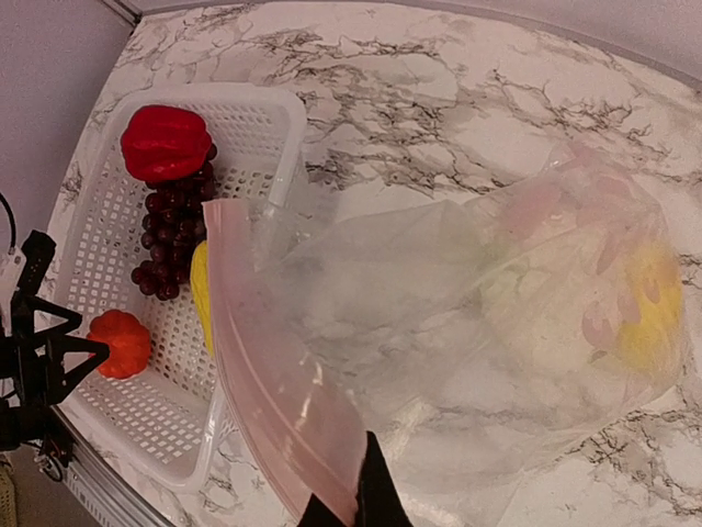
Which has the larger distance to the camera, the basket at x=251, y=105 or point x=325, y=305?
Options: the basket at x=251, y=105 | point x=325, y=305
point x=325, y=305

Which lies at a shorter distance from the camera: point x=638, y=114 or point x=630, y=493?
Options: point x=630, y=493 | point x=638, y=114
point x=630, y=493

Can you tell how far point x=234, y=171 is from the camera?
Options: 62.6 inches | 31.6 inches | 124.2 inches | 15.9 inches
15.9 inches

I need to know: is point x=123, y=346 nearer the camera than the white cauliflower at x=536, y=318 is?
Options: Yes | No
No

Tell me the distance from the camera to point x=542, y=493.
Options: 21.7 inches | 4.8 inches | 46.0 inches | 10.2 inches
10.2 inches

